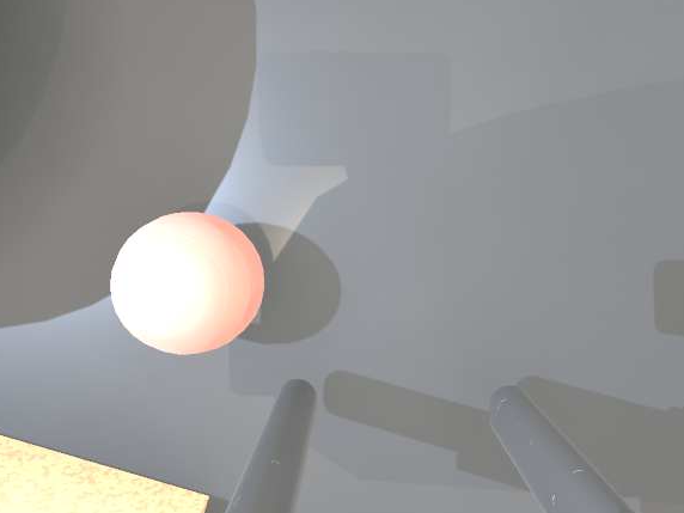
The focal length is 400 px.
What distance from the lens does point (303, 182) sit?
141 millimetres

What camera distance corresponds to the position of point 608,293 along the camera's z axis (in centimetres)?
14.2

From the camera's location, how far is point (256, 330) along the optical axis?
14.7cm

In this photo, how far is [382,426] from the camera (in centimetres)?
14.9

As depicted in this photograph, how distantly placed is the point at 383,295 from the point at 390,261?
1.3 centimetres

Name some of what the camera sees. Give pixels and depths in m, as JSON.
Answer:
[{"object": "ball", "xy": [187, 282], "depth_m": 0.104}]

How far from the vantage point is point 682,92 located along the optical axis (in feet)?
0.44

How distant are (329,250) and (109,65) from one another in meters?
0.10

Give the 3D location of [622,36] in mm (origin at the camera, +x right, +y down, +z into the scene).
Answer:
(97, -76, 133)

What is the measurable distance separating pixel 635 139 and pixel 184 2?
16.3 centimetres

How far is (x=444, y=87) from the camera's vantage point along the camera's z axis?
0.14 m

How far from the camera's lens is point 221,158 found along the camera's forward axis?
142mm

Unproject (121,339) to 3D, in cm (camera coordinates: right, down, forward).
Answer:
(-8.0, 3.0, 14.9)

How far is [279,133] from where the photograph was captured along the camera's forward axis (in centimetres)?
14.0

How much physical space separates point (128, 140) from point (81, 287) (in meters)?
0.06
